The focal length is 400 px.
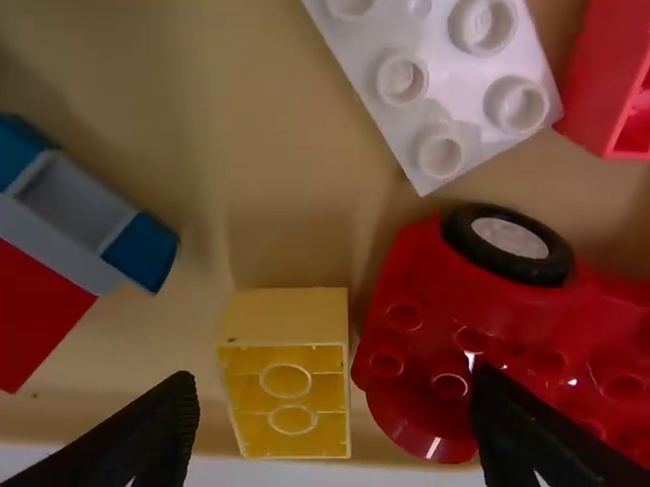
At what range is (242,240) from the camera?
105mm

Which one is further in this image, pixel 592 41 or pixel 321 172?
pixel 321 172

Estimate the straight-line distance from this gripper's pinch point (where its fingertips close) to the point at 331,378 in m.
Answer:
0.01

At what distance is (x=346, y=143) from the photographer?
0.295ft

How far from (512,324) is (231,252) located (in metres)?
0.07

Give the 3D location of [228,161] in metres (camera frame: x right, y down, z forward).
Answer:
(-0.025, -0.020, 0.093)

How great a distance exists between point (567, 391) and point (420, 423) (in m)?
0.04

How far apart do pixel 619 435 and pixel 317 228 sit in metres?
0.09

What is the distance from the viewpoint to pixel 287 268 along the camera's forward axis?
0.11 meters

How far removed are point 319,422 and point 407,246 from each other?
60 mm

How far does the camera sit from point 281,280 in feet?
0.36

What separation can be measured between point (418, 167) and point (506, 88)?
2.2 cm

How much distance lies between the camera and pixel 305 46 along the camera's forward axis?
8.0 cm

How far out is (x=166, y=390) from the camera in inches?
3.13

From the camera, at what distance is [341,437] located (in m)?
0.12

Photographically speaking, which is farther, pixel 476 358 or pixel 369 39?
pixel 476 358

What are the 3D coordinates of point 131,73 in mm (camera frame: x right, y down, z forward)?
(-43, -37, 84)

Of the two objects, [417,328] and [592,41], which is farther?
[417,328]

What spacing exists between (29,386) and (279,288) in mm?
104

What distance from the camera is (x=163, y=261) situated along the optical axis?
9.5 cm

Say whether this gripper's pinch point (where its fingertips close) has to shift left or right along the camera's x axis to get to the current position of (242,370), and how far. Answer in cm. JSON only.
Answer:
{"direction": "left", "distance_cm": 2.4}

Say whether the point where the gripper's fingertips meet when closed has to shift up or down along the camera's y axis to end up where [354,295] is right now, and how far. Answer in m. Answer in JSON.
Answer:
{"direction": "up", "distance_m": 0.021}

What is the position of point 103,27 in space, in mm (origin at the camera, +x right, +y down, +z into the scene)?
(-47, -44, 79)

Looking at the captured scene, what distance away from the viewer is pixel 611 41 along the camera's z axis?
2.60 inches

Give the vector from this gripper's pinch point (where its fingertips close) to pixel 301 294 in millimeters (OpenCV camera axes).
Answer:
(-9, -22, 13)
